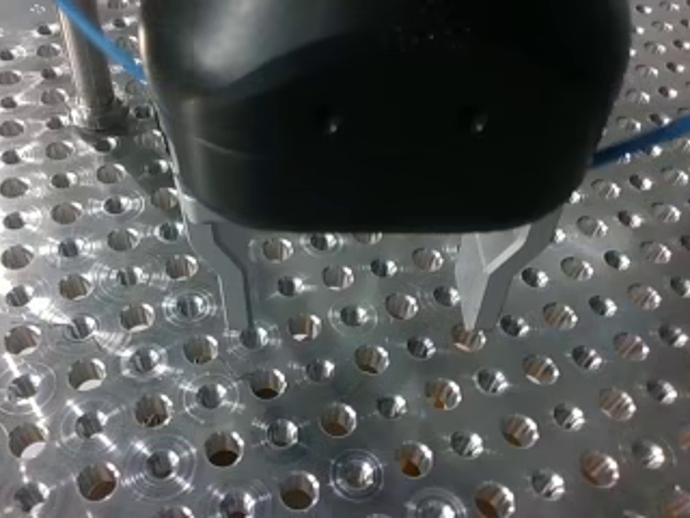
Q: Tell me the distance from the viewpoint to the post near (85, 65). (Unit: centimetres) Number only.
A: 20.1
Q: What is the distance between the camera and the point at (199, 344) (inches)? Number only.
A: 6.8
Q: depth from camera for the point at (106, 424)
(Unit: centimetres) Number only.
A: 15.3
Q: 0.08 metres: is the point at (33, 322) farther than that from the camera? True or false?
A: True
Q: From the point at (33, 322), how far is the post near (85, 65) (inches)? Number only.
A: 3.3
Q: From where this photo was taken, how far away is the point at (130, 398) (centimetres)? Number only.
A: 15.8
